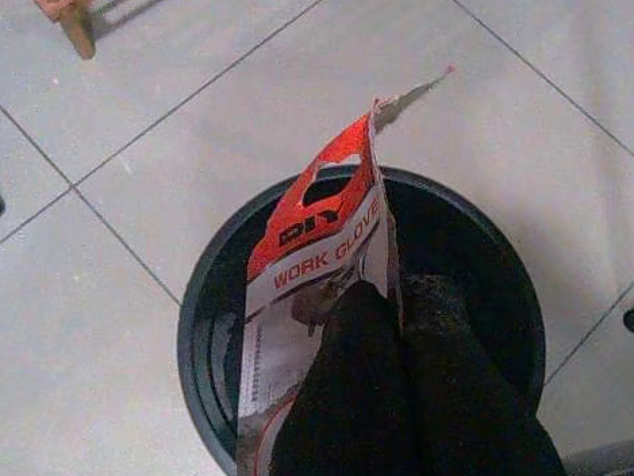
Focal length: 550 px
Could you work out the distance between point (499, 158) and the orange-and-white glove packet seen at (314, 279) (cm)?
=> about 60.5 centimeters
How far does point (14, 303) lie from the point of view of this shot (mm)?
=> about 617 millimeters
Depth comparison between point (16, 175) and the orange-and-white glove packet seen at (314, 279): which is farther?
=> point (16, 175)
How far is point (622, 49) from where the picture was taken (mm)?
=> about 741 millimeters
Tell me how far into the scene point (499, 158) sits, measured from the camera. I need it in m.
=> about 0.685 meters
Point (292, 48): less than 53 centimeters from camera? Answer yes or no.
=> no
